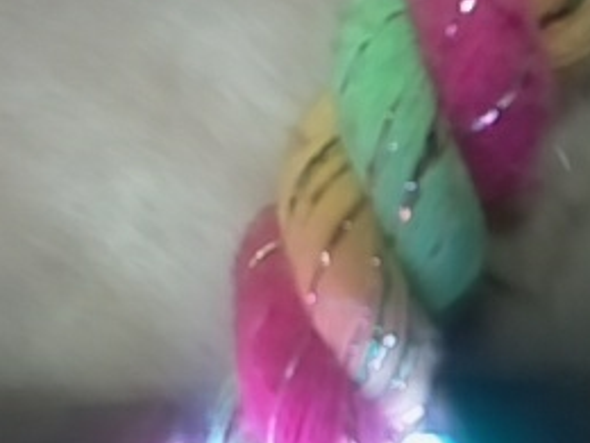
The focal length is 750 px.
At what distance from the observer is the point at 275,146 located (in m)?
0.07

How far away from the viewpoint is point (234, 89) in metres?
0.07

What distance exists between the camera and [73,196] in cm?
7.1

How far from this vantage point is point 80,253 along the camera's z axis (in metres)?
0.07

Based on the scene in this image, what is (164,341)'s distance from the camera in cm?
6.9

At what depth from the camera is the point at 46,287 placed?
0.07 metres

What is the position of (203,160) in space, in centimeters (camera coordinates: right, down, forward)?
(-0.8, -0.6, 6.9)

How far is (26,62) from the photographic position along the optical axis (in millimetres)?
72

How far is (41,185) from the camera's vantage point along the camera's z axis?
0.233ft

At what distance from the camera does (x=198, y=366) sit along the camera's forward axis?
0.07 m

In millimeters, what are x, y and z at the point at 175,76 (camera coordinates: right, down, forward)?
(-11, -14, 69)

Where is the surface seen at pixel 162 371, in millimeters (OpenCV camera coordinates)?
(-12, 14, 69)
